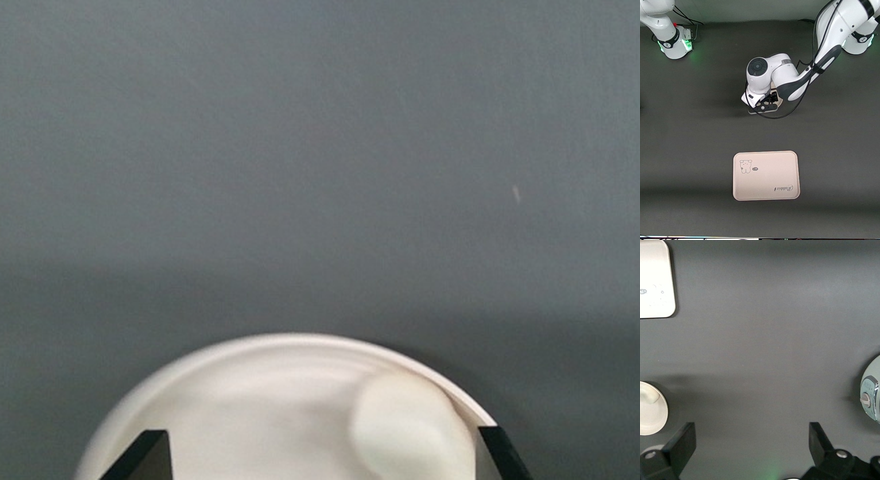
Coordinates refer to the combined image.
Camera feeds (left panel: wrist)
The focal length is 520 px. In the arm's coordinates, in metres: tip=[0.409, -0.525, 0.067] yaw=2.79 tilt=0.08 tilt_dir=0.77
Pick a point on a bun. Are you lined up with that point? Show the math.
Bun: at (412, 455)
Where the gripper would land: (340, 383)
Gap right in the picture ≈ 0.029 m
Gap up in the picture ≈ -0.019 m
Picture right, in the arm's axes = (cos(yaw), sin(yaw)) = (cos(2.79), sin(2.79)) = (-0.939, 0.344)
Picture up, in the arm's axes = (-sin(yaw), cos(yaw)) = (-0.344, -0.939)
Move = gap right * picture right + gap up * picture up = 0.029 * (-0.939, 0.344) + (-0.019) * (-0.344, -0.939) = (-0.021, 0.028) m
New position = tip + move = (0.409, -0.525) + (-0.021, 0.028) = (0.388, -0.497) m
Distance to move = sqrt((-0.021)^2 + 0.028^2) = 0.035 m
Lined up (within 0.02 m)? 0.035 >= 0.02, so no
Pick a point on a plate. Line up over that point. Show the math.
Plate: at (260, 476)
Where the gripper would land: (340, 383)
Gap right in the picture ≈ -0.039 m
Gap up in the picture ≈ -0.047 m
Picture right, in the arm's axes = (cos(yaw), sin(yaw)) = (cos(2.79), sin(2.79)) = (-0.939, 0.344)
Picture up, in the arm's axes = (-sin(yaw), cos(yaw)) = (-0.344, -0.939)
Move = gap right * picture right + gap up * picture up = -0.039 * (-0.939, 0.344) + (-0.047) * (-0.344, -0.939) = (0.053, 0.031) m
New position = tip + move = (0.409, -0.525) + (0.053, 0.031) = (0.462, -0.494) m
Distance to move = sqrt(0.053^2 + 0.031^2) = 0.061 m
Lined up to begin with (within 0.02 m)? 0.061 >= 0.02, so no
